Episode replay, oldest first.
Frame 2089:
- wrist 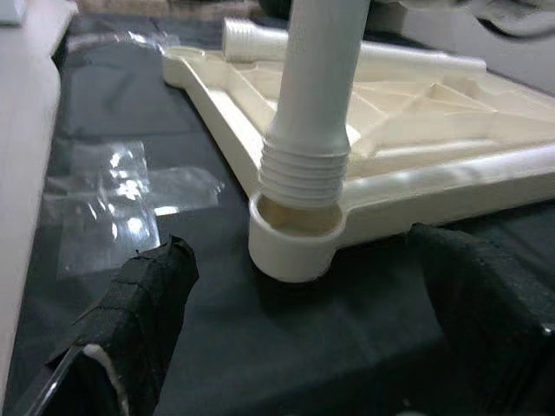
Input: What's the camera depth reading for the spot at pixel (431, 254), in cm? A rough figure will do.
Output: 9 cm
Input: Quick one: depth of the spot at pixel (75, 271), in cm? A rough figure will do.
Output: 18 cm
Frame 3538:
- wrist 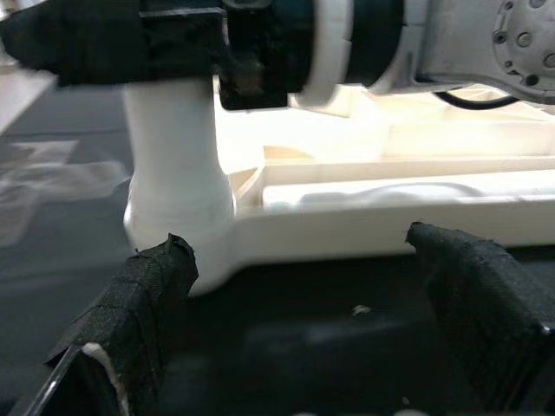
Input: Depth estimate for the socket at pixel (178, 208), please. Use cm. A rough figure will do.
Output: 17 cm
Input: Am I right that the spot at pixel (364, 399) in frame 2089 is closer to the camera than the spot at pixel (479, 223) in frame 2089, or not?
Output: yes
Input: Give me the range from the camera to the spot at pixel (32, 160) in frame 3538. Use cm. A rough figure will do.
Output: 29 cm
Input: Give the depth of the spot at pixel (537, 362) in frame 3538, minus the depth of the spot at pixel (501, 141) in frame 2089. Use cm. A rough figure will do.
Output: -30 cm
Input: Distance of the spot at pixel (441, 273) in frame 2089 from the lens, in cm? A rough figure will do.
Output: 9 cm
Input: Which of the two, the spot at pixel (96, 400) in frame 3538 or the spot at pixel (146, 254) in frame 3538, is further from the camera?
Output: the spot at pixel (146, 254) in frame 3538
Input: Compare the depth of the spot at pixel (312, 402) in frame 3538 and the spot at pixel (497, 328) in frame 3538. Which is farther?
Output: the spot at pixel (312, 402) in frame 3538
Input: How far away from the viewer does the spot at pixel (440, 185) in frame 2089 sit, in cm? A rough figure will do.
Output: 22 cm
